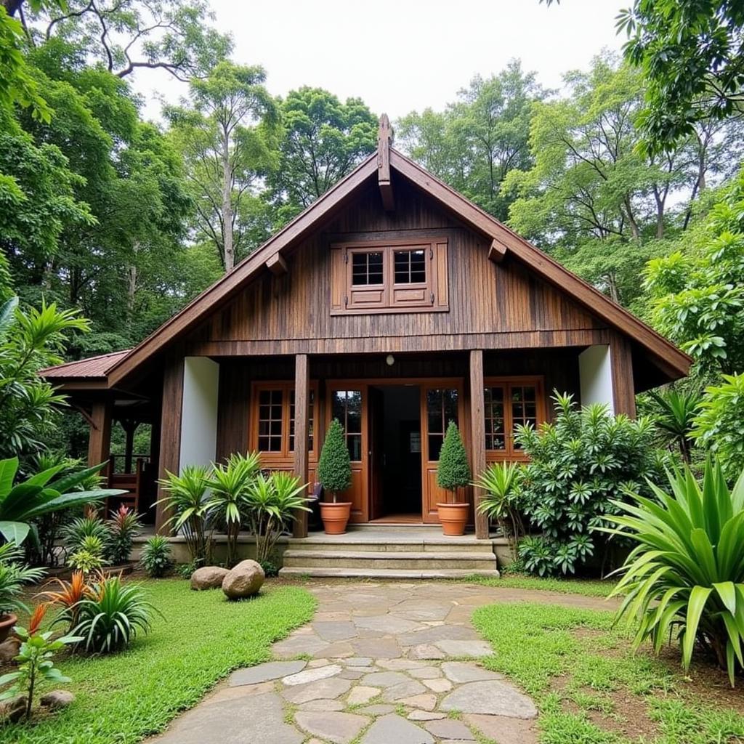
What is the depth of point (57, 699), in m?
2.553
